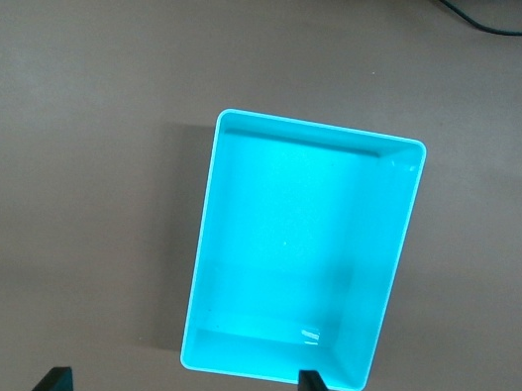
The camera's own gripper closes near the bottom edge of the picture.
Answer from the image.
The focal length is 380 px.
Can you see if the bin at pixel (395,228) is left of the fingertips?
No.

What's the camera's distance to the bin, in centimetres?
45.8

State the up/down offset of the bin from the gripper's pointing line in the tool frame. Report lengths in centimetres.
up by 3.8

